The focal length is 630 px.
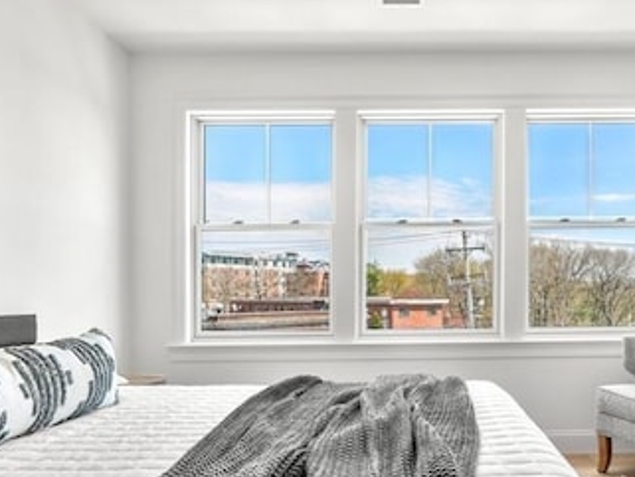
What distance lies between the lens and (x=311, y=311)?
4.24 metres

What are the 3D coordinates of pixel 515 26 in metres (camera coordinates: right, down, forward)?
(1.15, -1.22, 3.59)

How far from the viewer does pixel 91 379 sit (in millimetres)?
2513

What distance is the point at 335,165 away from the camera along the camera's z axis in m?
4.18

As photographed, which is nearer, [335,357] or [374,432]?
[374,432]

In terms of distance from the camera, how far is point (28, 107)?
3321 millimetres

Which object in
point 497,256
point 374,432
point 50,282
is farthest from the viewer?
point 497,256

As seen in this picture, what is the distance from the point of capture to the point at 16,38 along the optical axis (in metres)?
3.28

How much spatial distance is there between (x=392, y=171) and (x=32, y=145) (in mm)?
2031

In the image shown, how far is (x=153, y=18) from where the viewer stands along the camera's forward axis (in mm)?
3858

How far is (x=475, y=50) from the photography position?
13.0 feet

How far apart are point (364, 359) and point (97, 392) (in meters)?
1.89

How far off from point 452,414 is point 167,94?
123 inches

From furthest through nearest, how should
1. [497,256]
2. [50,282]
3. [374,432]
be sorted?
[497,256]
[50,282]
[374,432]

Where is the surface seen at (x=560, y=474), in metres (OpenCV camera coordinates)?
(0.57, 0.56, 1.37)

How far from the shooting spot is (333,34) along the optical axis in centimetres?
387

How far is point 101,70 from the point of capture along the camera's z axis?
4.05 meters

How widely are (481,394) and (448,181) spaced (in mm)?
2074

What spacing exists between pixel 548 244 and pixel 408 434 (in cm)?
268

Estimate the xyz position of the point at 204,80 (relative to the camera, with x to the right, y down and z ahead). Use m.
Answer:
(-0.68, -0.99, 4.31)

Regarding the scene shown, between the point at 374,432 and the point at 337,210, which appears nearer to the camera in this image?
the point at 374,432

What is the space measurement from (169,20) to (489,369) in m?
2.81
